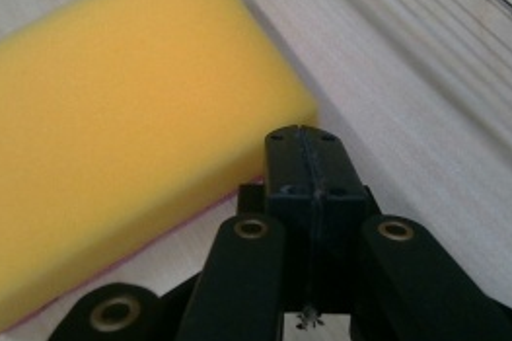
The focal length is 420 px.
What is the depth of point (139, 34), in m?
0.12
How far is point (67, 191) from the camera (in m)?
0.10
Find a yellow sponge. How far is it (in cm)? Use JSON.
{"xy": [61, 147], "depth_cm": 10.9}
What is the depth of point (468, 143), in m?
0.13
